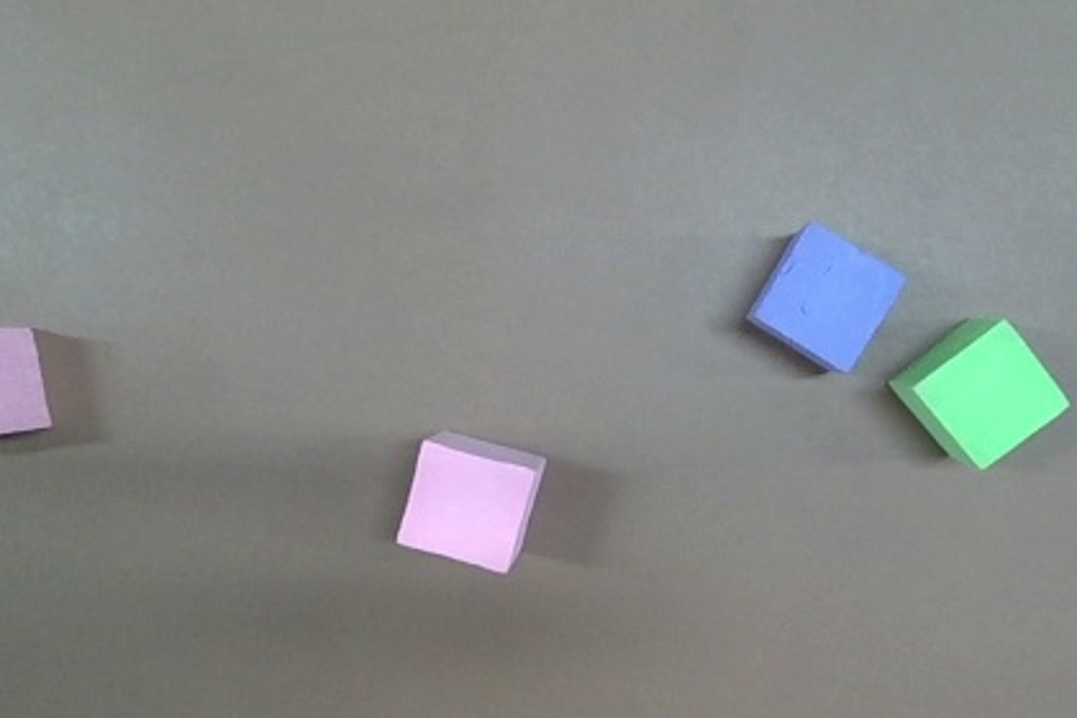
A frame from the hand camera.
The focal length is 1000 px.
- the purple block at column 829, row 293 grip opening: 6.0 cm
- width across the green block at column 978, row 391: 6.6 cm
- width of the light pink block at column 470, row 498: 6.5 cm
